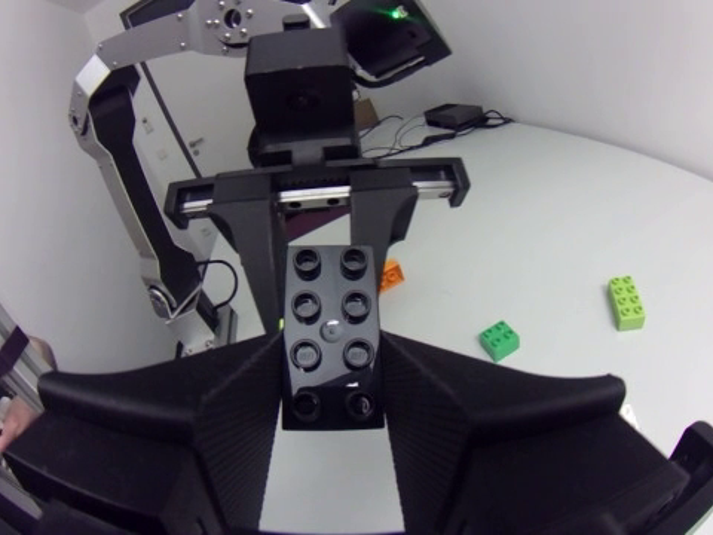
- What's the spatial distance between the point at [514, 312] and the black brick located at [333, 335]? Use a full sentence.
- The vector from the point at [514, 312] to the black brick located at [333, 335] has a length of 31.8 centimetres.
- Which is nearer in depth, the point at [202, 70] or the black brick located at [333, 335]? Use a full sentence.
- Comparing the point at [202, 70] with the black brick located at [333, 335], the nearer to the camera is the black brick located at [333, 335].
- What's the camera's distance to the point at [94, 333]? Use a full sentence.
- The distance between the lens and the point at [94, 333] is 111.1 centimetres.
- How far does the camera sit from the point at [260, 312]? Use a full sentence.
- The camera sees the point at [260, 312] at a depth of 13.8 centimetres.
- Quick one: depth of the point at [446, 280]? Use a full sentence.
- The estimated depth of the point at [446, 280] from the camera is 45.1 centimetres.
